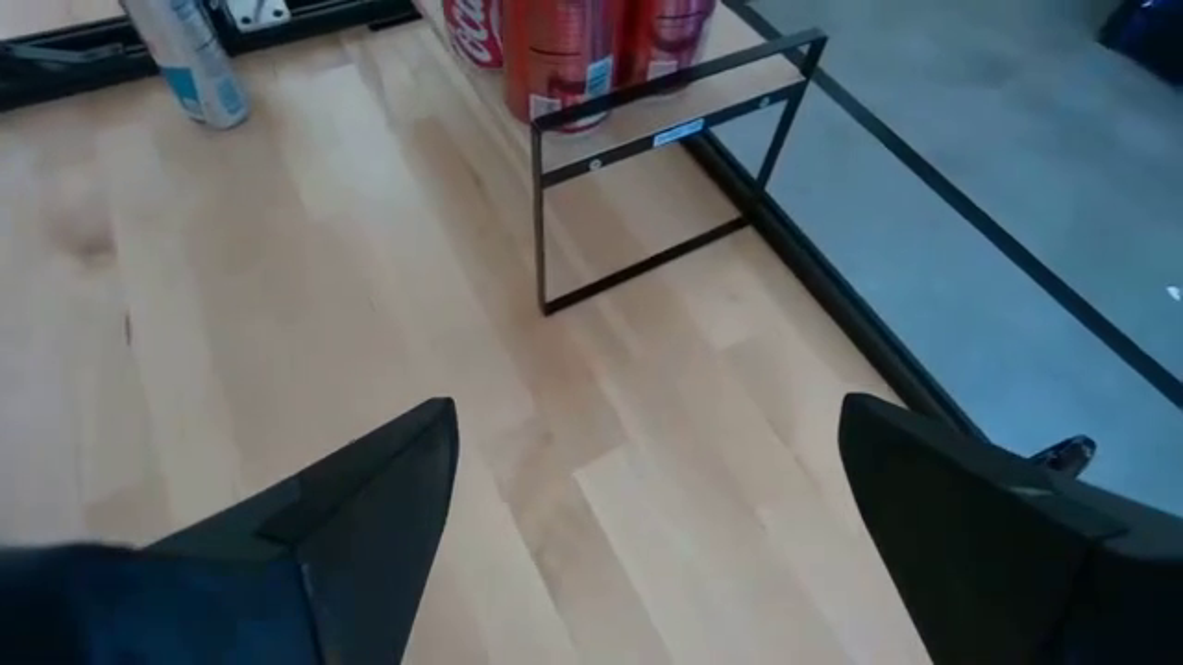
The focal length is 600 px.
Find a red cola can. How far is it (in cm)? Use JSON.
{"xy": [564, 36], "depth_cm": 29.5}
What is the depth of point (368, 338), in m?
0.45
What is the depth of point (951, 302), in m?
1.54
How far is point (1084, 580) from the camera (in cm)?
6.0
